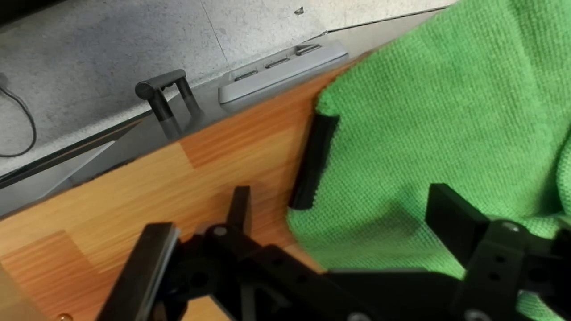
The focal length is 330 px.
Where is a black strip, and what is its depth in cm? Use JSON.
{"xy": [312, 165], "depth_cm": 16.7}
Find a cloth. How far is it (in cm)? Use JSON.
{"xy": [402, 134], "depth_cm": 16.3}
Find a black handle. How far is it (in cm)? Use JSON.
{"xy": [160, 98], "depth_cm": 31.3}
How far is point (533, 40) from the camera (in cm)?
14.0
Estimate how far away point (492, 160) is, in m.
0.16
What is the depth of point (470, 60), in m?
0.15
